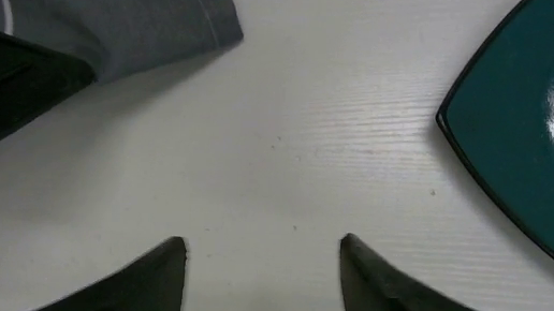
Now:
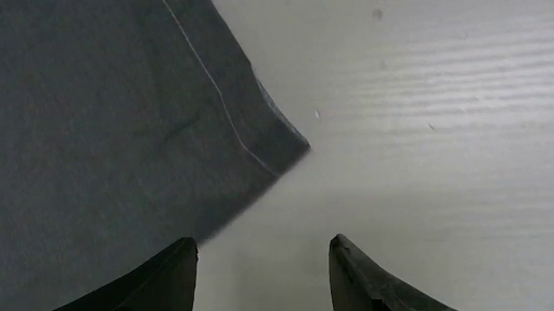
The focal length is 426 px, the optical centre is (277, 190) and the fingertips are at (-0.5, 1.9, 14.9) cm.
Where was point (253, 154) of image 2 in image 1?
[210, 24]
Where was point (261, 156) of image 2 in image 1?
[214, 27]
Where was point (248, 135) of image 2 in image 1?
[211, 11]
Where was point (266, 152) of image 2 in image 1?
[218, 26]
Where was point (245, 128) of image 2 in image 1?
[211, 6]
